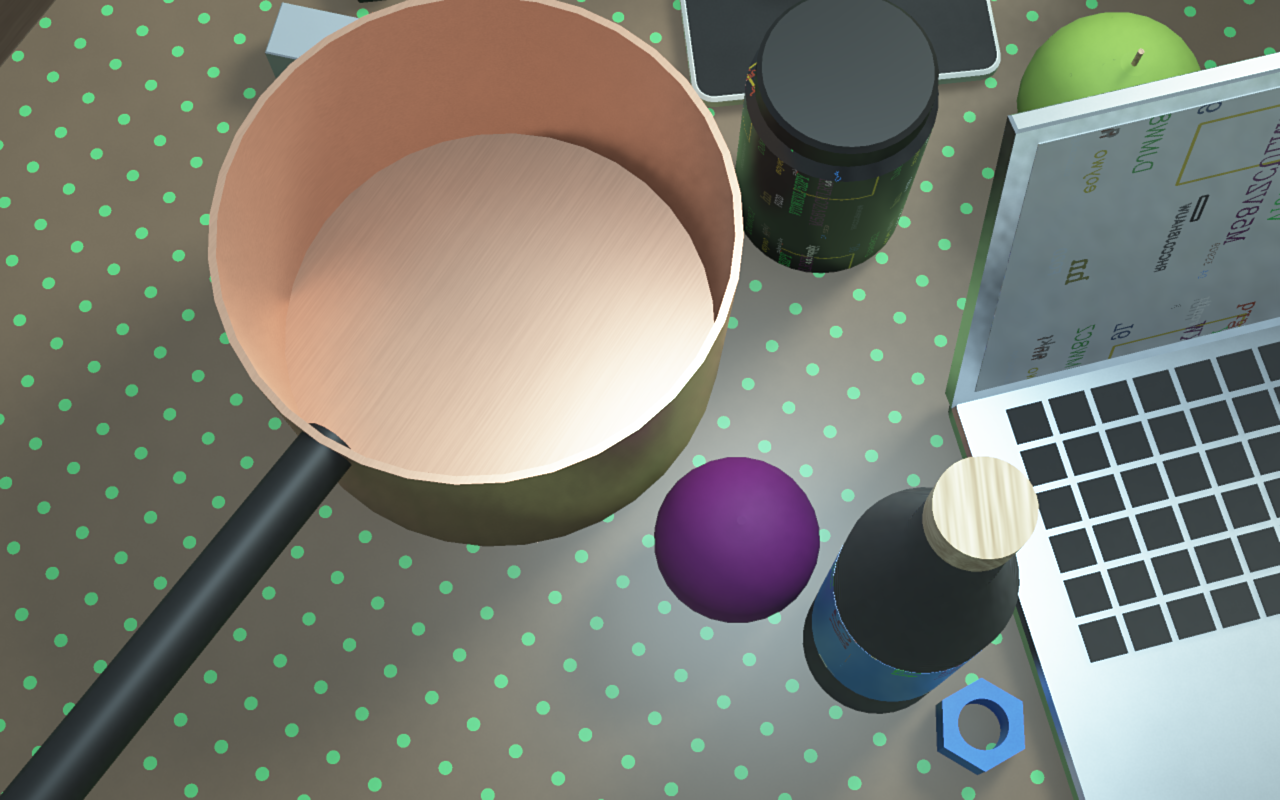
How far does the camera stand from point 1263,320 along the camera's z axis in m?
0.707

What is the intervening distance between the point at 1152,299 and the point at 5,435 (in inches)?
19.10

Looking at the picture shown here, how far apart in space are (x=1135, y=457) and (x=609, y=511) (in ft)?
0.730

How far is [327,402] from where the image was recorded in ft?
2.343

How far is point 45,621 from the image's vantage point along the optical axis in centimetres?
69.0

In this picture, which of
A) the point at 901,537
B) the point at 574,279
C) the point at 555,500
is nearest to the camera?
the point at 901,537

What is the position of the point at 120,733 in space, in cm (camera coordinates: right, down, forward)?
(-17.1, 11.0, 54.5)

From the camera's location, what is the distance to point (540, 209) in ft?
2.433

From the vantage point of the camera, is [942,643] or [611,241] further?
[611,241]

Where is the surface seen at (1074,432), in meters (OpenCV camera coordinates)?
(0.184, 0.014, 0.702)

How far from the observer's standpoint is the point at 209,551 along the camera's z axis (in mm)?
573

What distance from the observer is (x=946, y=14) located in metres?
0.767

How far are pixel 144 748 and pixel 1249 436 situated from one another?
0.478 meters

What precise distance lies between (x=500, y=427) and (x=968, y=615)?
0.255 metres

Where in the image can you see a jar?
(834,131)

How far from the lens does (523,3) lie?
25.57 inches

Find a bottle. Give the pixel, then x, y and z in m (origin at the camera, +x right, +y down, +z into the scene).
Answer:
(920, 586), at (0.087, 0.058, 0.514)

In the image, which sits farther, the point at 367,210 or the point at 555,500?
the point at 367,210

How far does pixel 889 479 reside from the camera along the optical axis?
0.708 meters
